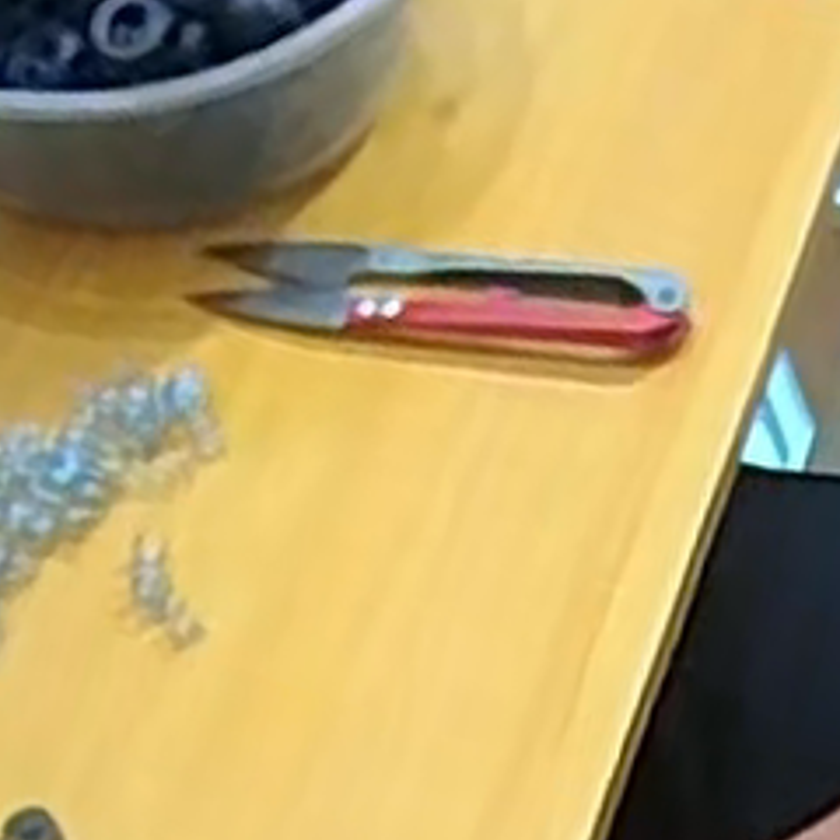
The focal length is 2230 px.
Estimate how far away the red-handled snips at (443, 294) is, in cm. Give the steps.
Endpoints: (209, 291), (689, 329)
Physical size ≈ 9.9 cm
Size in pixels = √((689 - 209)² + (329 - 291)²) = 482 px
Distance = focal length × physical size / size in pixels = 2230 × 9.9 / 482 = 45.8 cm
